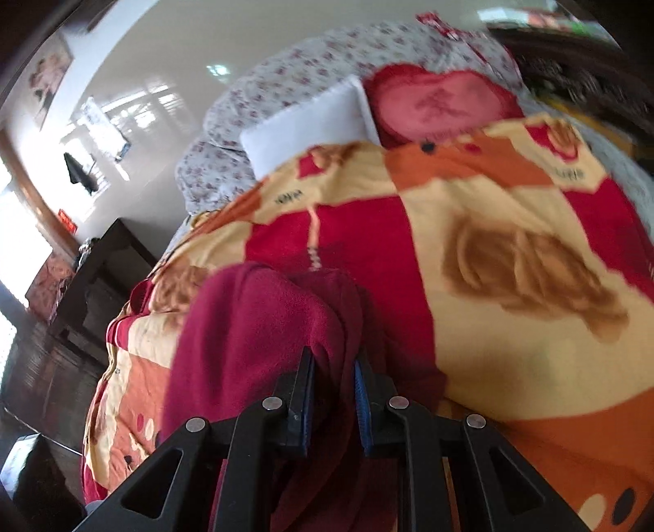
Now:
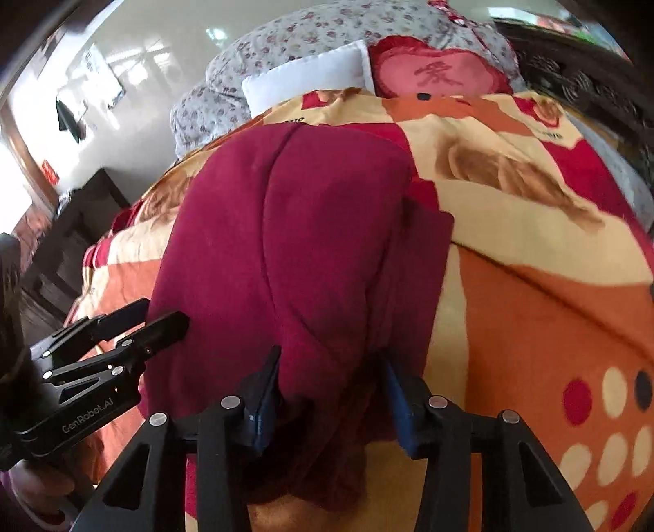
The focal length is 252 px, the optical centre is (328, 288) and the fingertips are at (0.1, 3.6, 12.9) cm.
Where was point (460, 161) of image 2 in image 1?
[470, 254]
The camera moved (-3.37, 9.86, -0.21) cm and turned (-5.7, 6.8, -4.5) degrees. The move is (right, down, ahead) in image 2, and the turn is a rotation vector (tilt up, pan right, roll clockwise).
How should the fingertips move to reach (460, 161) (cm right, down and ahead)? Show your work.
Match in image 1: (470, 254)
Lens distortion: too large to triangulate
Depth ~ 23.2 cm
Right of the camera ~ 15.0 cm
Down from the camera ~ -14.4 cm
From the fingertips = (right, down, depth) - fingertips = (15.0, -14.4, 23.2) - (0.1, 3.6, 12.9) = (14.9, -18.0, 10.3) cm
If I closed now, would that point be between the fingertips? no
